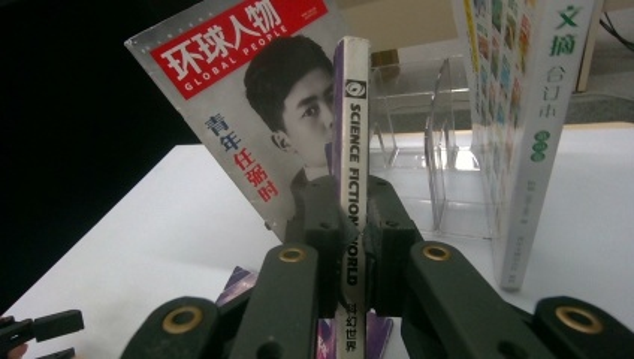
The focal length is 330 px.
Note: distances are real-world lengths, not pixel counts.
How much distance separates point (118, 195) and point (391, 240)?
1640 millimetres

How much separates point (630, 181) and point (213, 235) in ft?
1.575

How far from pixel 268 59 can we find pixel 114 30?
1396 millimetres

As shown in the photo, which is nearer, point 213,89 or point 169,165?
point 213,89

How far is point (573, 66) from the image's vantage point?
14.4 centimetres

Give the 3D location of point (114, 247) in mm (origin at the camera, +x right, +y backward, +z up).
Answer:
(-326, -520, -109)

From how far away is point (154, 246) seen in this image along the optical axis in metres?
0.488

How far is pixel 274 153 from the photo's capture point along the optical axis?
12.69 inches

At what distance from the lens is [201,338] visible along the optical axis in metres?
0.051

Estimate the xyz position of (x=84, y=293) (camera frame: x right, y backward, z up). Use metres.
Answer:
(-0.332, -0.460, -0.162)

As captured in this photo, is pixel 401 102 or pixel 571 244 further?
pixel 401 102

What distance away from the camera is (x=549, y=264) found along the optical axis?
0.906 ft

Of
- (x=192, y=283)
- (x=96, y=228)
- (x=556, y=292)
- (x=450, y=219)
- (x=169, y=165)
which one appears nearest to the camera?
(x=556, y=292)

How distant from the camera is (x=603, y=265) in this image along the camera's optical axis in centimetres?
26.1

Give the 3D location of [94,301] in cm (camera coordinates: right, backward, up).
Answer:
(-30.3, -44.0, -16.6)

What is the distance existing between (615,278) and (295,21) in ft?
1.178

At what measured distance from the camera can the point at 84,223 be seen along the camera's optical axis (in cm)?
131.6

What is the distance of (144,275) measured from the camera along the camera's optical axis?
17.59 inches

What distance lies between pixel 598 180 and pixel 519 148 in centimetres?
21.8

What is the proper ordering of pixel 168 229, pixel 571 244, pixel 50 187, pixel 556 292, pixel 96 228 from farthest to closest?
pixel 50 187 > pixel 96 228 > pixel 168 229 > pixel 571 244 > pixel 556 292

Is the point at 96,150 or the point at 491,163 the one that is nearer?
the point at 491,163

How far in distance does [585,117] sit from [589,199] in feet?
4.182

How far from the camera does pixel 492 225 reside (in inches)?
11.51
